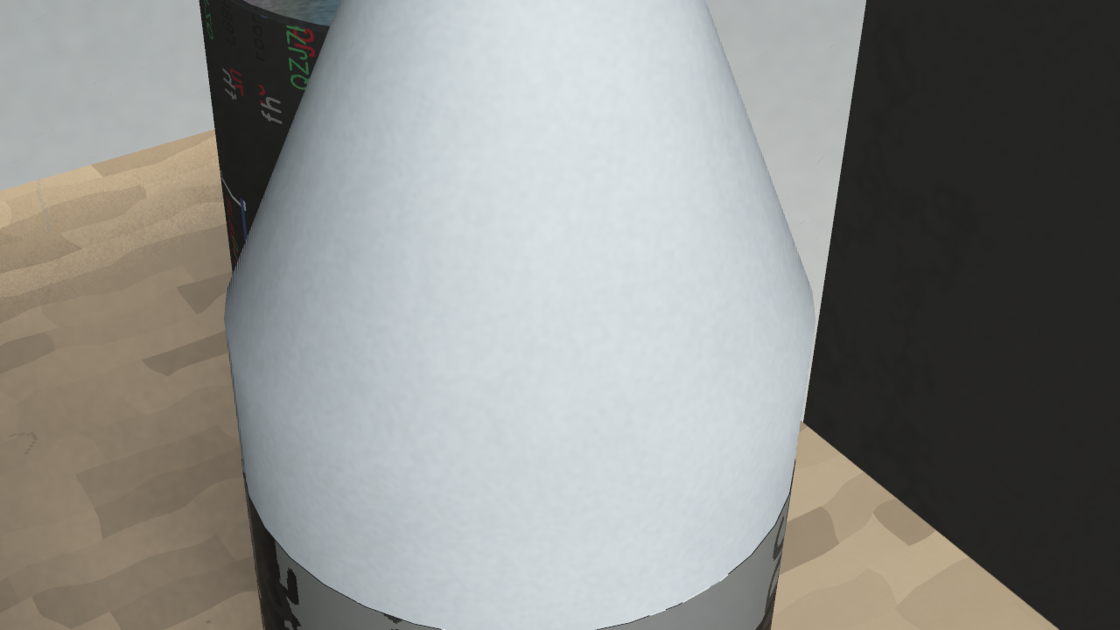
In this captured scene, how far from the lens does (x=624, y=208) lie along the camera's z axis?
4.83 inches

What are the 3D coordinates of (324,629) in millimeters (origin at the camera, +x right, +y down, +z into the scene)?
(-22, 29, 145)

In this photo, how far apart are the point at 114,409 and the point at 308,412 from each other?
204 millimetres

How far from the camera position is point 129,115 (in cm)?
188.2

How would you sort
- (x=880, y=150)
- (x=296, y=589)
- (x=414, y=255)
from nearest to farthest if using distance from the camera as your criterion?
(x=414, y=255)
(x=296, y=589)
(x=880, y=150)

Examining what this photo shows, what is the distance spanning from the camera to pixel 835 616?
0.28 metres

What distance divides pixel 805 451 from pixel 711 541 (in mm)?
182

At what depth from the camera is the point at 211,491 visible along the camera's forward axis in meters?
0.30

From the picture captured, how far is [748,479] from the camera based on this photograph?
13.8cm

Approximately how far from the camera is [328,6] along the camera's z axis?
0.20 metres

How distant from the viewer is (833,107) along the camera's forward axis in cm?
193.8

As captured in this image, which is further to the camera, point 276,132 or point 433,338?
point 276,132

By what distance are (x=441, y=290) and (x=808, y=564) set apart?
183 mm

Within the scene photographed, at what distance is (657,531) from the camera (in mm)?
133

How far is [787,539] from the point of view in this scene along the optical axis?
296 mm

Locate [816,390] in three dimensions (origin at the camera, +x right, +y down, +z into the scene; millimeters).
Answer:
(108, 32, 661)

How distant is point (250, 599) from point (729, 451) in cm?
16.8

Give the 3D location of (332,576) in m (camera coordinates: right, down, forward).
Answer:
(-0.020, 0.023, 0.140)

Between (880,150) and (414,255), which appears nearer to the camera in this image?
(414,255)

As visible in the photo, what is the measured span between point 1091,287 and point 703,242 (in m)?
0.42

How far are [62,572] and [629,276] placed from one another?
19.4 cm

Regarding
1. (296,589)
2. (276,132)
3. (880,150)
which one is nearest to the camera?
(296,589)
